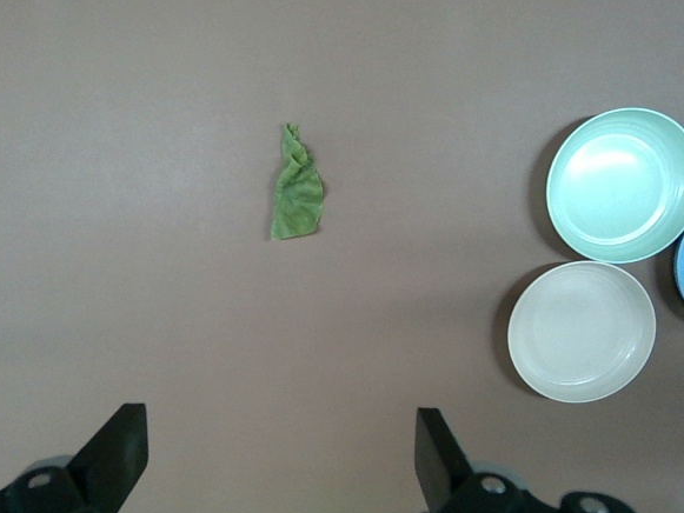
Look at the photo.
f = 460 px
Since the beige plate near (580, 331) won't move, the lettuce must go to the right in the image to meet it.
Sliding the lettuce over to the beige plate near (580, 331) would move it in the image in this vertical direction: down.
